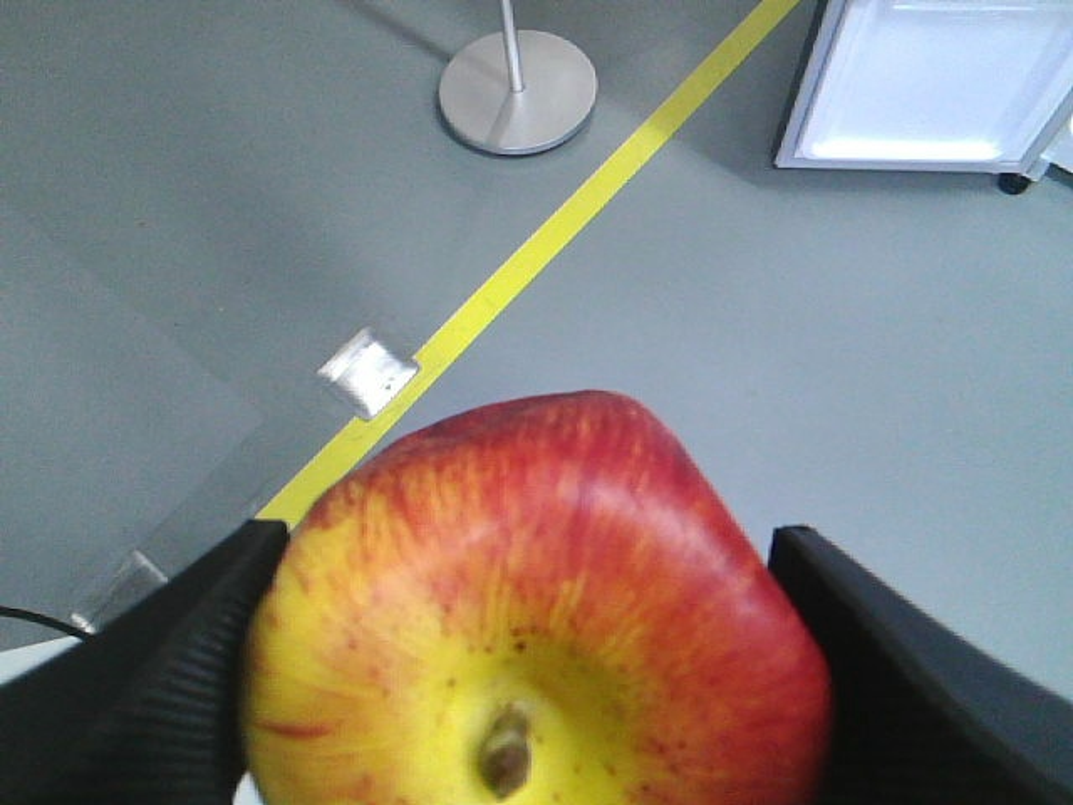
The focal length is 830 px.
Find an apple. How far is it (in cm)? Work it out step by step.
Location: (523, 611)
Endpoints: (264, 597), (785, 597)
Apparent size = 785 − 264 = 521 px
Real size ≈ 6.3 cm
Distance = focal length × real size ÷ apparent size = 830 × 6.3 ÷ 521 = 10.0 cm
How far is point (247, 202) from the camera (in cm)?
139.8
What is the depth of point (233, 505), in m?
1.152
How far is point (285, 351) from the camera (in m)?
1.261
